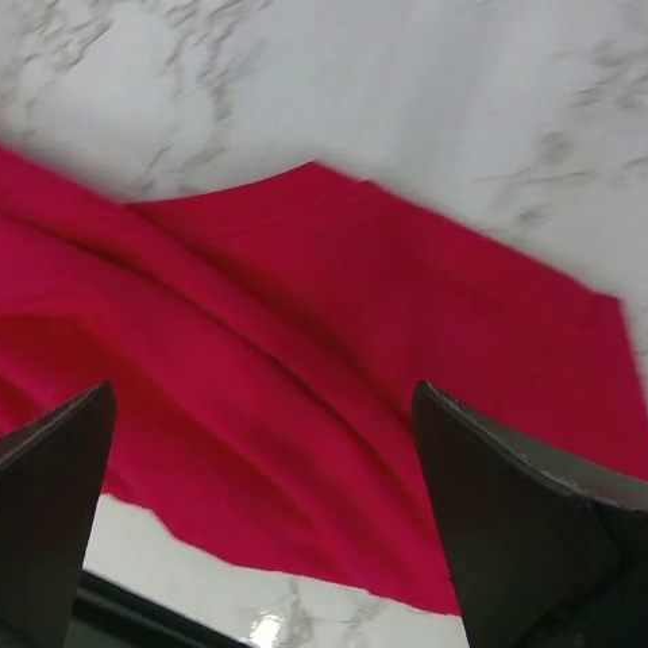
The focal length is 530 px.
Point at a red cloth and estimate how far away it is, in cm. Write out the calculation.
Location: (263, 323)
Opposite edges: (193, 543), (282, 174)
Apparent size = √((282 − 193)² + (543 − 174)²) = 380 px
Physical size ≈ 17.7 cm
Distance = focal length × physical size / apparent size = 530 × 17.7 / 380 = 24.7 cm
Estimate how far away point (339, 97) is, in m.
0.23
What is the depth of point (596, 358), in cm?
22.4
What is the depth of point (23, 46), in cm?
24.4
